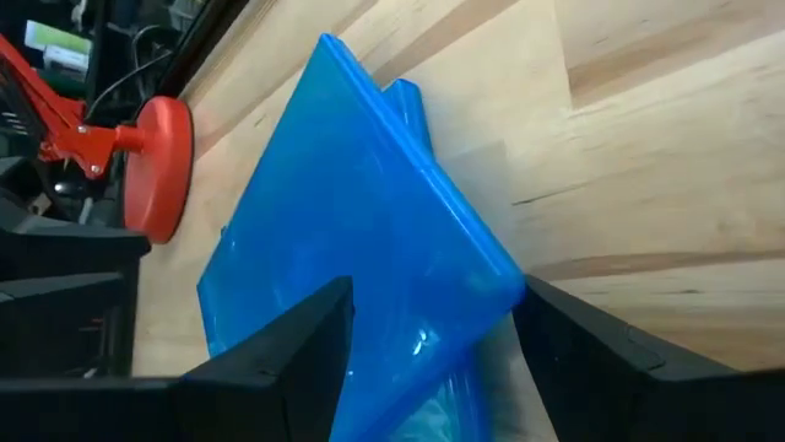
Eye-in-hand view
**For the fingertips to meet the blue case near (356,210), what sideways, vertical and forward/back shift is required? Reply in plain English.**
My fingers reach the blue case near (356,210) once I move 25 mm left, 12 mm up and 32 mm forward.

